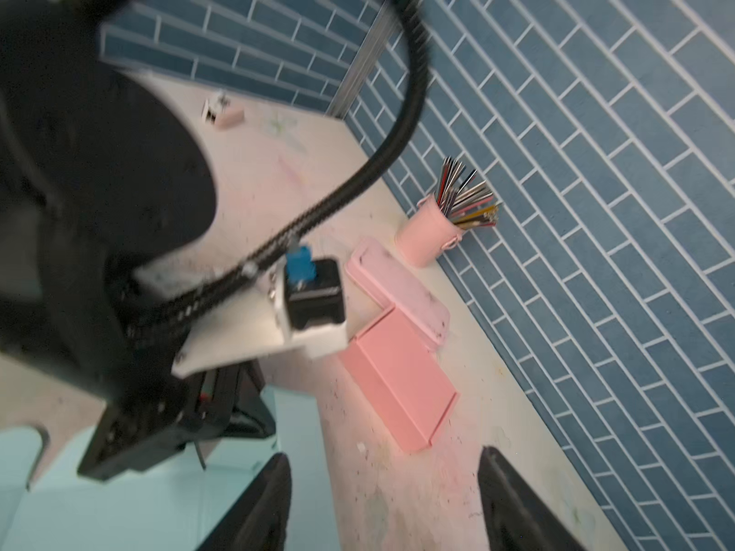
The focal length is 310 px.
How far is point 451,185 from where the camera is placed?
592 mm

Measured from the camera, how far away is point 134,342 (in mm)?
143

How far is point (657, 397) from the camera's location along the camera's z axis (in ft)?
1.68

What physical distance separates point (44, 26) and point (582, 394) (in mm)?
765

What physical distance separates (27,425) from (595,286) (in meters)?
0.73

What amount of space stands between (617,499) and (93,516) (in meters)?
0.82

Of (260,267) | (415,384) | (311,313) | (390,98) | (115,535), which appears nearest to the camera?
(260,267)

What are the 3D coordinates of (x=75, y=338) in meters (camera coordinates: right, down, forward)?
(-0.116, 0.024, 0.129)

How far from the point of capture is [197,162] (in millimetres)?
115

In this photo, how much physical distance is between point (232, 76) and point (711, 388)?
980 mm

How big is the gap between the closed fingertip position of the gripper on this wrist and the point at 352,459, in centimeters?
28.1

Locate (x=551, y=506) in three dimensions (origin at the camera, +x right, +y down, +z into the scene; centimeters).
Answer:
(30.9, 36.1, 49.1)

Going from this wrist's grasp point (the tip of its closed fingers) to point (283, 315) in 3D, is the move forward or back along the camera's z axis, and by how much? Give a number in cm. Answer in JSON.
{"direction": "forward", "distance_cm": 7.1}

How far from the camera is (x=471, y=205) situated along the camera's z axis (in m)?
0.56

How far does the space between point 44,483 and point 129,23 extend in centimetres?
55.4

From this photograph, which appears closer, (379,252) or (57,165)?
(57,165)

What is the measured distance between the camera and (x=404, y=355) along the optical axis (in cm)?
41.2

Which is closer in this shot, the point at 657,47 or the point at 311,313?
the point at 311,313

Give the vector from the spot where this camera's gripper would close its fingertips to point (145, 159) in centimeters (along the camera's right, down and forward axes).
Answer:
(-7.0, -8.7, 0.6)

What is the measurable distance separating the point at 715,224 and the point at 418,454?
53.5 centimetres

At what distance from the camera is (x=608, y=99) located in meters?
0.49

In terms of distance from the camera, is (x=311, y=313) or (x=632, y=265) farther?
(x=632, y=265)

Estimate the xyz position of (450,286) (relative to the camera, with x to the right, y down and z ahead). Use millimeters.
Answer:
(185, 24, 676)

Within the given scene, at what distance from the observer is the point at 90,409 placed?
243mm

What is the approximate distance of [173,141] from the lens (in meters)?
0.11

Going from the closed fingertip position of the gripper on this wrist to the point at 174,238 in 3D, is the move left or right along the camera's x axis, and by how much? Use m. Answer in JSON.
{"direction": "left", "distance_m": 0.063}

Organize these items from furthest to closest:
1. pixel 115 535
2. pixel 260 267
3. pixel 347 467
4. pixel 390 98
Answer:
pixel 390 98, pixel 347 467, pixel 115 535, pixel 260 267
